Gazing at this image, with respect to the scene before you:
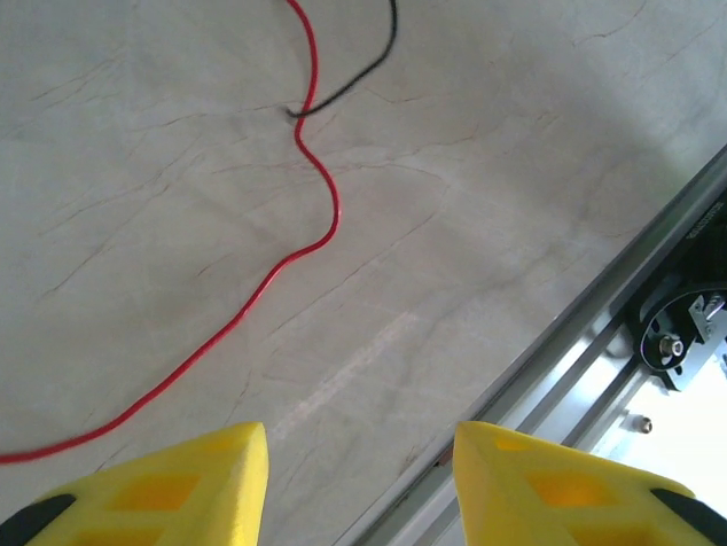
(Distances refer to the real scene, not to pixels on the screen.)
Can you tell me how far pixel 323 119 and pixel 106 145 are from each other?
89 millimetres

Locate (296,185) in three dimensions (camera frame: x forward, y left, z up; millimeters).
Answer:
(197, 29, 38)

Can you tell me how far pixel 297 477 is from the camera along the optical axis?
0.634 feet

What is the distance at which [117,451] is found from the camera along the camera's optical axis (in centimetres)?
16.6

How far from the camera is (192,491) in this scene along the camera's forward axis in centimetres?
6.6

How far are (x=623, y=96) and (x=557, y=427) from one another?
20.6 cm

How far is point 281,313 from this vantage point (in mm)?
193

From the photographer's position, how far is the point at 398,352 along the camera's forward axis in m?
0.21

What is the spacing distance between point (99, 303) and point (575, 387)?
0.806ft

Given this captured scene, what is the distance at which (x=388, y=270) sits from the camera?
214 mm

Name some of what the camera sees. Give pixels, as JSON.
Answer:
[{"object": "black cable", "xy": [369, 68]}, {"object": "red cable", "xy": [334, 224]}]

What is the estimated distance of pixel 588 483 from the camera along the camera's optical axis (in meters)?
0.07

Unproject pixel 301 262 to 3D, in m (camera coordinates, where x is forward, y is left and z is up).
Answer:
(0.197, 0.027, 0.005)

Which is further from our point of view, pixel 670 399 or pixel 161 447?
pixel 670 399

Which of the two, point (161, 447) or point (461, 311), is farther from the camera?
point (461, 311)

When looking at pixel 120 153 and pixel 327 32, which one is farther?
pixel 327 32

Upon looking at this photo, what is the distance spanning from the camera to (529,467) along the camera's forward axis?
7.1cm

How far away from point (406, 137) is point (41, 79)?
150 millimetres
